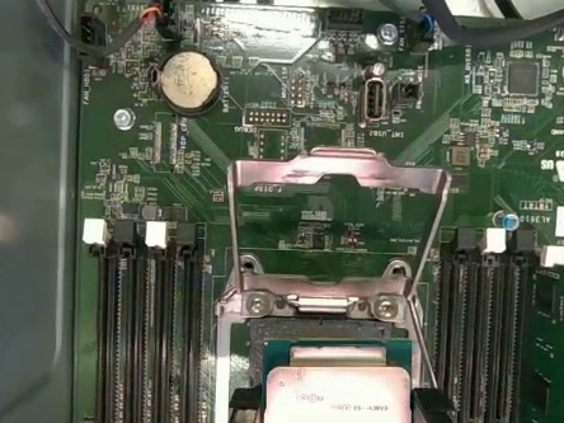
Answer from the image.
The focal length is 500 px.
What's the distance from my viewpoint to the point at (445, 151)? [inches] Depth: 7.3 in.
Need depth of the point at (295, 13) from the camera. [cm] The point at (295, 13) sits about 18.6 cm away.
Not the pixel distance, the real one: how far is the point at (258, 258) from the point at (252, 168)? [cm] 5.8 cm or so.
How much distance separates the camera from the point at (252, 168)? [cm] That's 13.8 cm.
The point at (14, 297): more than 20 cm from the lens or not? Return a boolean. False
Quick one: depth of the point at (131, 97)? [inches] About 7.4 in.
